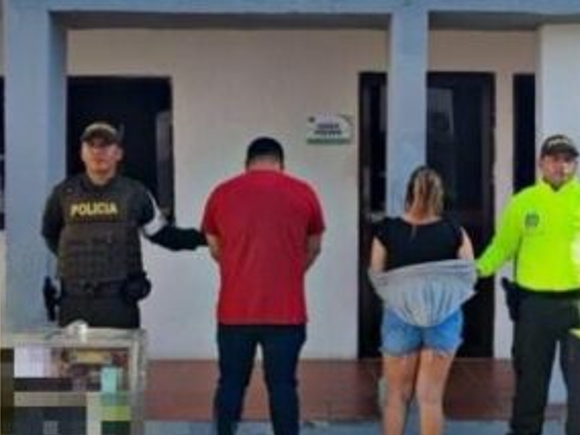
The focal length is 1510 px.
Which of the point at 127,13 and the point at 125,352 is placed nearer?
the point at 125,352

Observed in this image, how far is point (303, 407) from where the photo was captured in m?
9.65

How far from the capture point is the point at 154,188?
1198 cm

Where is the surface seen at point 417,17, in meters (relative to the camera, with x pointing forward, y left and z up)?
(9.20, -0.78, 1.22)

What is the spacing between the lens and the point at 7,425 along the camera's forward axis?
16.8 feet

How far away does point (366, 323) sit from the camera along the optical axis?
1182 centimetres

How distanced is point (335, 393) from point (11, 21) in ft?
10.6

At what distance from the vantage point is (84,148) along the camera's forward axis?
7.77 metres

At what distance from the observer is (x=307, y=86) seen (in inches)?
466

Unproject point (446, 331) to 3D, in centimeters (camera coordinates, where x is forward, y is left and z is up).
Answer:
(792, -83, -60)

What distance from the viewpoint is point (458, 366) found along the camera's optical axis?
37.4 feet

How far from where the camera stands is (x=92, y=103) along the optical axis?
39.2 ft

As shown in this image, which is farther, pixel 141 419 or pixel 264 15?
pixel 264 15

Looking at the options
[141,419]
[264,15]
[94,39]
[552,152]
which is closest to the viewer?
[141,419]

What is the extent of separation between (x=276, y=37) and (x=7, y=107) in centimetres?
312

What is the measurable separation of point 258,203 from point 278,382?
961 mm

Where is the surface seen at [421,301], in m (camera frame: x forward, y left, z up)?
(7.84, -0.69, -0.44)

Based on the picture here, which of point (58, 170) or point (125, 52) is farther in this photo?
point (125, 52)

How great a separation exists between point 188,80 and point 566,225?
473 cm

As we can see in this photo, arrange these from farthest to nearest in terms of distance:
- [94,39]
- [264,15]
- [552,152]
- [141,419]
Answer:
1. [94,39]
2. [264,15]
3. [552,152]
4. [141,419]

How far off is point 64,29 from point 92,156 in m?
2.26

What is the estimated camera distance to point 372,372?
11.1m

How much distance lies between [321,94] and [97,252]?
4.52m
